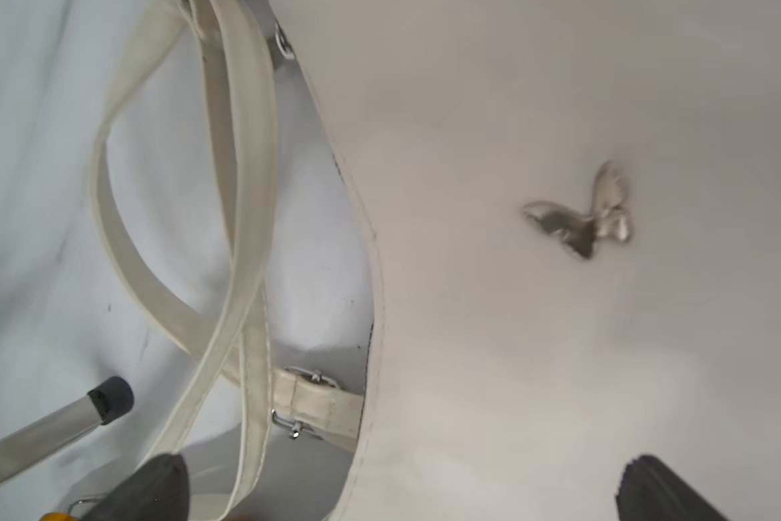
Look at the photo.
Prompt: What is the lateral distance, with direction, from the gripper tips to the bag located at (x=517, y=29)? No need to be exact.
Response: 3 cm to the right

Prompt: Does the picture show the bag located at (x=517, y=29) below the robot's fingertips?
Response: no

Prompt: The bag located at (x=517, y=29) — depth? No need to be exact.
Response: roughly 13 cm

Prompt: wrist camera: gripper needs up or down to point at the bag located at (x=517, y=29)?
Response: up

